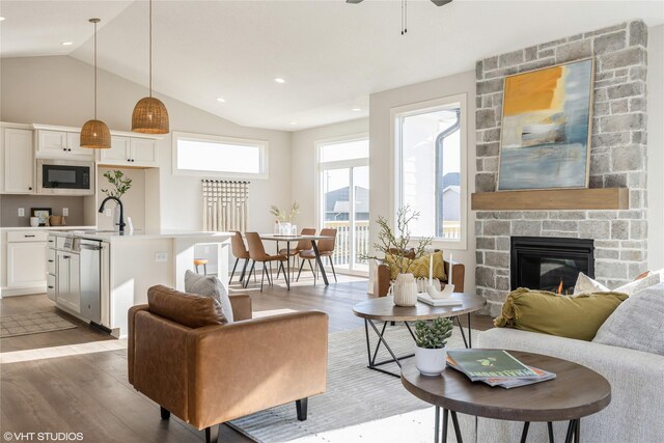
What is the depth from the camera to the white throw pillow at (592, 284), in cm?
260.7
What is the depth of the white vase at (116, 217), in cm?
581.2
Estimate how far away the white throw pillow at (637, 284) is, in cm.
241.0
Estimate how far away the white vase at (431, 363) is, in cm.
170.6
